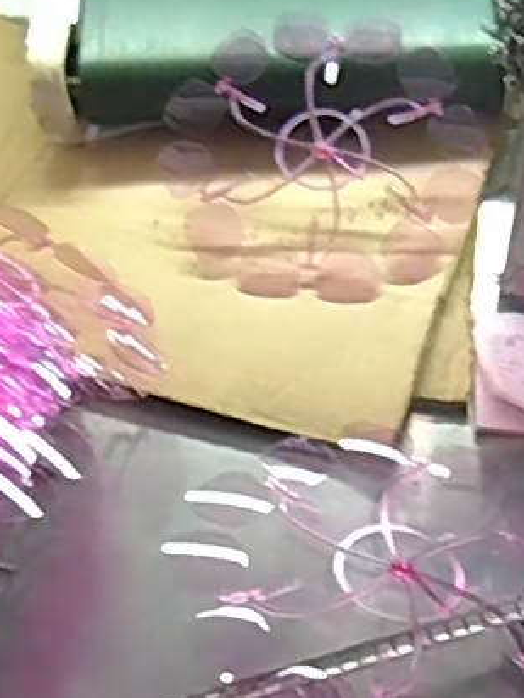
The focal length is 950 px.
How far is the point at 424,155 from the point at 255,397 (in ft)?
0.962

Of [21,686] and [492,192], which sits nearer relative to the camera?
[21,686]

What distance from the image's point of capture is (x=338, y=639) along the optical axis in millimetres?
651

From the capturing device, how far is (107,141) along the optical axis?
3.154ft

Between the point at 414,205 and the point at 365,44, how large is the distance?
164mm

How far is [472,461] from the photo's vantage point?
74.4 cm

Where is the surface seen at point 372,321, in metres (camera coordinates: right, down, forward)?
(0.094, -0.024, 0.799)

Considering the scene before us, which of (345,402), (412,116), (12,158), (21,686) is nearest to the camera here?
(21,686)

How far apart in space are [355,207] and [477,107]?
0.149 metres

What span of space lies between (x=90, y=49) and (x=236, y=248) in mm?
244

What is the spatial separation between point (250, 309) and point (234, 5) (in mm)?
322

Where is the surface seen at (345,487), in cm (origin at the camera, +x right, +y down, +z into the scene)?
(6.5, 10.7, 72.6)

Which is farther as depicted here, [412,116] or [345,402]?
[412,116]

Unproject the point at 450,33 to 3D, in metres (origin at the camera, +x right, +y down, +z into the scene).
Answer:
(0.180, -0.300, 0.897)

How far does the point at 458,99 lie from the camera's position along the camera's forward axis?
0.876 meters

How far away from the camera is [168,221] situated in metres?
0.881

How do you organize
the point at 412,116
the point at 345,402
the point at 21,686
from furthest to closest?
the point at 412,116 → the point at 345,402 → the point at 21,686

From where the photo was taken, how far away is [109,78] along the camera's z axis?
91.2cm

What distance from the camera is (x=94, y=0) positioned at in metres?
0.936

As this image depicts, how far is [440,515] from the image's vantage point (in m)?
0.703

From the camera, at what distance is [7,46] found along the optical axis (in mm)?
1049

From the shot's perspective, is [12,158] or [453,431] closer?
[453,431]

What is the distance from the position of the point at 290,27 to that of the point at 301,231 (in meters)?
0.205
